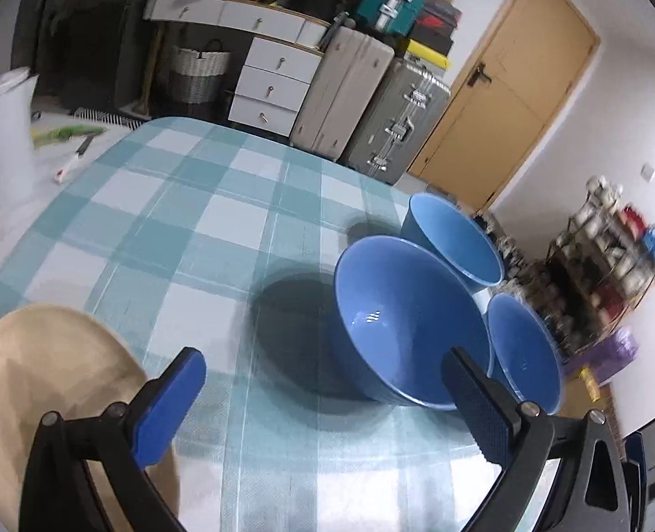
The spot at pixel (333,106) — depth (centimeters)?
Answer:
About 122.3 cm
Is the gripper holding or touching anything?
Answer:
The gripper's jaws are open and it doesn't appear to be holding anything.
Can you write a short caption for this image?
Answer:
An open gripper reaches over blue bowls on a checked tablecloth.
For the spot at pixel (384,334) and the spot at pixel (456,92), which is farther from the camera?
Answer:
The spot at pixel (456,92)
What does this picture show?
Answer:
A robot or hand-held gripper is over a table with a teal and white checked cloth, where there are three blue bowls and a round tan item, with suitcases, drawers, a door and a loaded shoe rack in the background.
